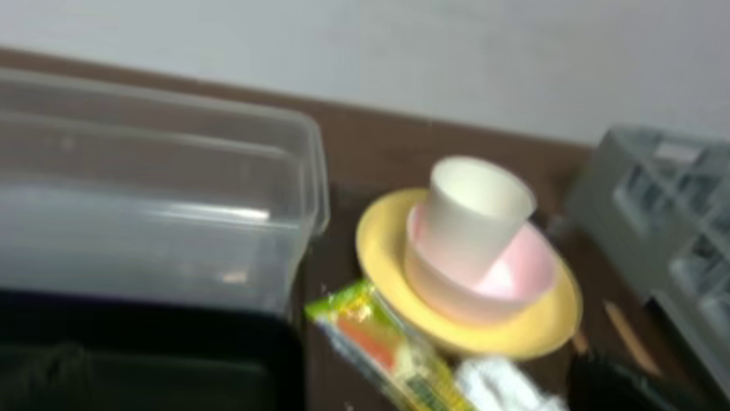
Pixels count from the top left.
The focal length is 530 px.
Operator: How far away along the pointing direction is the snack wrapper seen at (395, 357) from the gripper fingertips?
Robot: Something like 7.8in.
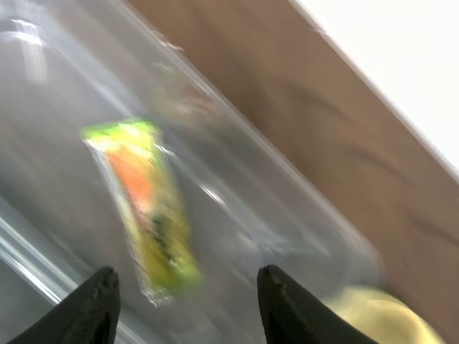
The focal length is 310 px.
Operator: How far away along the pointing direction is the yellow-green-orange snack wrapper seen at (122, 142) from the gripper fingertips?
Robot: Something like 6.3in.
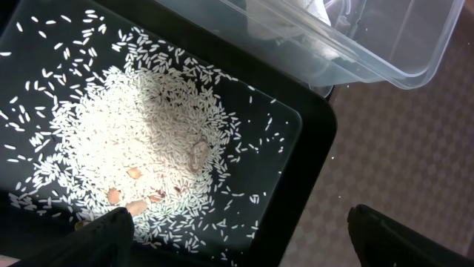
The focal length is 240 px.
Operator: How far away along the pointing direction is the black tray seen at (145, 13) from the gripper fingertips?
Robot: Something like 5.2in.
